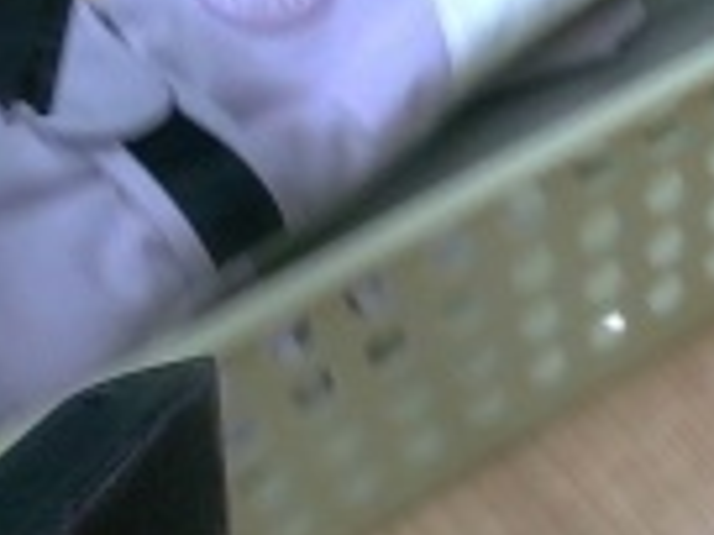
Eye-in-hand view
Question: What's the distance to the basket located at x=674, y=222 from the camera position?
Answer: 21.5 centimetres.

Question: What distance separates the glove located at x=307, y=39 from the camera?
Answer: 25.0 centimetres.

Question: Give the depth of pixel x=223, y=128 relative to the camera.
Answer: 23.6 centimetres.

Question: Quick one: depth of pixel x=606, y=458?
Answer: 23.5 centimetres.

